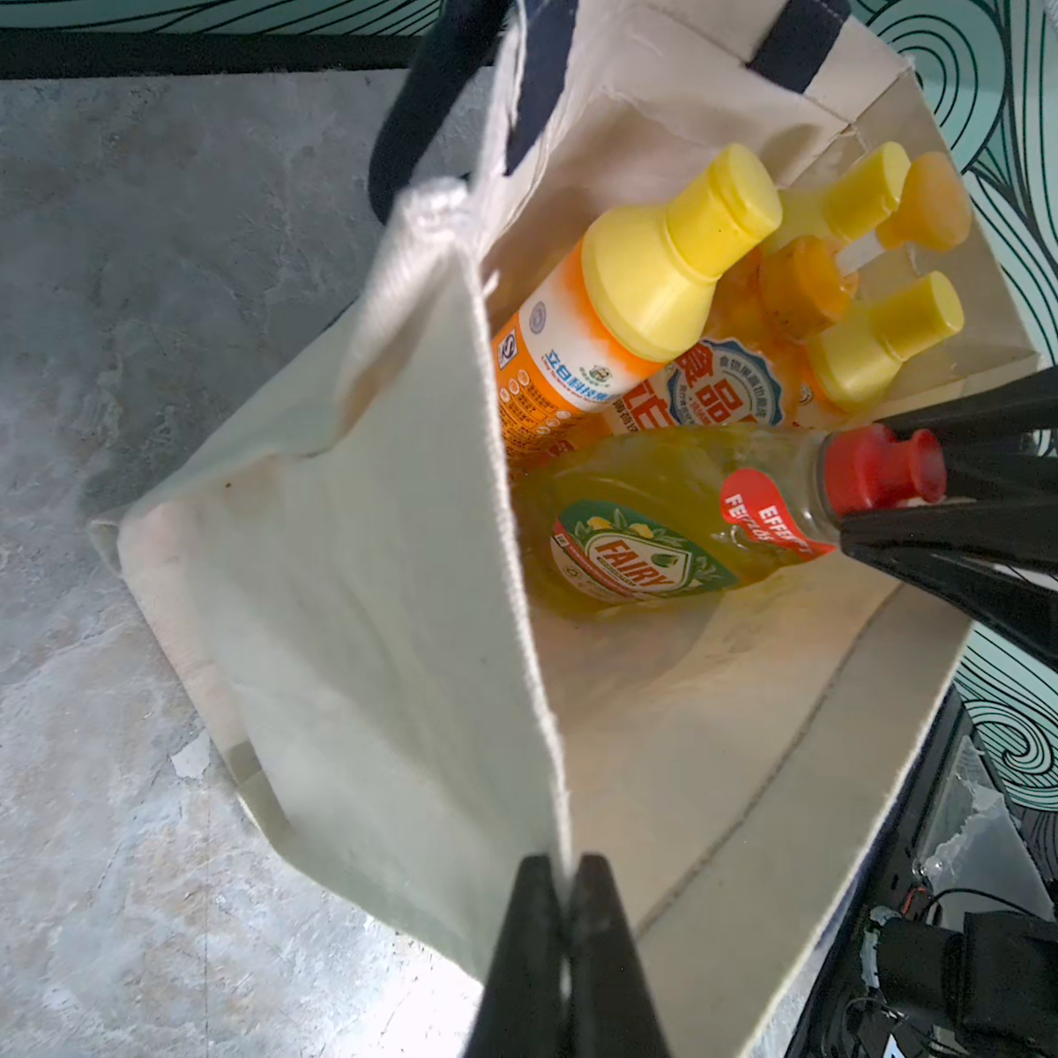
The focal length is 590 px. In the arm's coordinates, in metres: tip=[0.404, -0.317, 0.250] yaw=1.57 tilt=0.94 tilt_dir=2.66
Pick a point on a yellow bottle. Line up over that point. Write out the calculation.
Yellow bottle: pixel (617, 310)
Going straight down, the gripper lands at: (485, 855)
Error right in the image: about 0.057 m
Error up in the image: about 0.159 m
Image right, in the arm's axes = (cos(yaw), sin(yaw)) = (cos(1.57), sin(1.57)) = (0.001, 1.000)
Image up, in the arm's axes = (-sin(yaw), cos(yaw)) = (-1.000, 0.001)
Move = error right * image right + error up * image up = 0.057 * (0.001, 1.000) + 0.159 * (-1.000, 0.001) = (-0.159, 0.057) m
Target = tip + move = (0.404, -0.317) + (-0.159, 0.057) = (0.245, -0.260) m
Length of the move = sqrt((-0.159)^2 + 0.057^2) = 0.169 m
Already lined up (within 0.02 m)? 0.169 >= 0.02, so no
